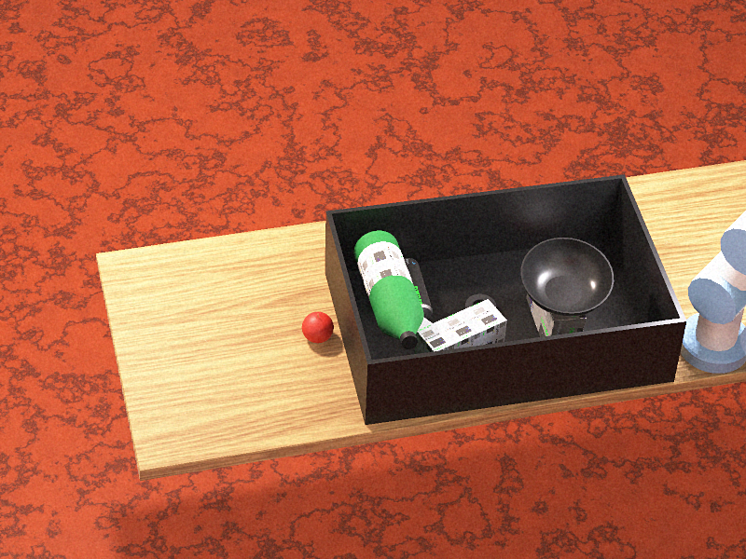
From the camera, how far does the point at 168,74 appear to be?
212.63 inches

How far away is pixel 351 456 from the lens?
177.91 inches

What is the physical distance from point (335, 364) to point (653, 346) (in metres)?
0.601

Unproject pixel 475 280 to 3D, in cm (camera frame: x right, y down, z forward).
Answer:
(20.2, 0.3, 401.4)

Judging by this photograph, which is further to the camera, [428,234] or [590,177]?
[590,177]

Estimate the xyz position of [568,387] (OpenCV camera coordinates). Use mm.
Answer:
(366, 202, 3796)

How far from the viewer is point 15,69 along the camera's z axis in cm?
539.5

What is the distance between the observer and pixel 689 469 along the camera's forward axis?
4522 mm

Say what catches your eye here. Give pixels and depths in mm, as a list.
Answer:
- bowl [567,277]: 3875 mm

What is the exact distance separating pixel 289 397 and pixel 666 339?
27.94 inches

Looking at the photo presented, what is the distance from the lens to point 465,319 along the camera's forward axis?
3794 mm

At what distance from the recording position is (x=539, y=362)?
372.7cm

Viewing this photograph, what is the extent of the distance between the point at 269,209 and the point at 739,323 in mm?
1570

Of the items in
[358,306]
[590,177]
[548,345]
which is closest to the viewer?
[548,345]

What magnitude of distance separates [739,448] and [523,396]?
0.965 metres

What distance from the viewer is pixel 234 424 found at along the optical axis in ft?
12.287

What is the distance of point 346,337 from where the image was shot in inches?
151.39

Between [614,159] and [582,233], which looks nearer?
[582,233]
